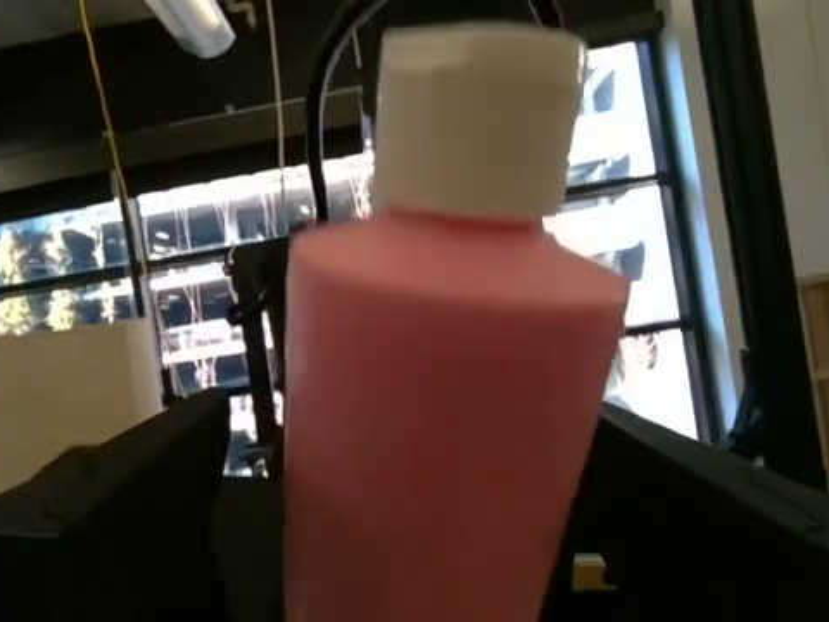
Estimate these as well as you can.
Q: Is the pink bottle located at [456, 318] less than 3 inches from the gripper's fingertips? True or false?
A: True.
